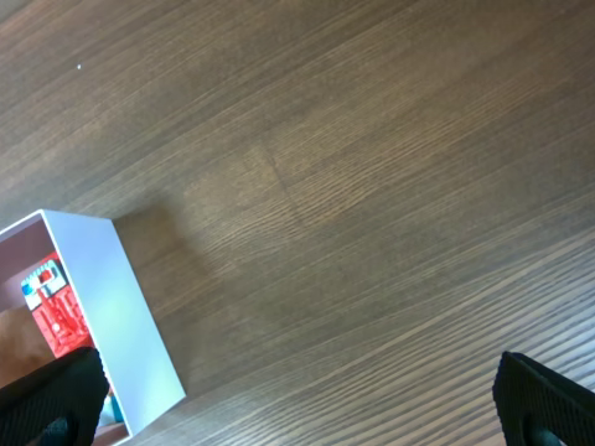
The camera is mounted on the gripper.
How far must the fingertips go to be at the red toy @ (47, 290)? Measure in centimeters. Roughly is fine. About 32 cm.
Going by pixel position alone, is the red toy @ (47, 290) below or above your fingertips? The red toy @ (47, 290) appears above the fingertips in the image.
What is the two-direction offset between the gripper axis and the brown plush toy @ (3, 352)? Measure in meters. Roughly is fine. It's 0.25 m to the left and 0.16 m down in the gripper's frame.
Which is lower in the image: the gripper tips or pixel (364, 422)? In the image, pixel (364, 422) appears lower than the gripper tips.
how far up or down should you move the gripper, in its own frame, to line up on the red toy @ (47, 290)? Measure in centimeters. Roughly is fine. For the arm to point straight at the red toy @ (47, 290), its up/down shift in gripper coordinates is 12 cm down.
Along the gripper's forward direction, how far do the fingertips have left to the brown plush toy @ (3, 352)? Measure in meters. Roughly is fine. Roughly 0.18 m.
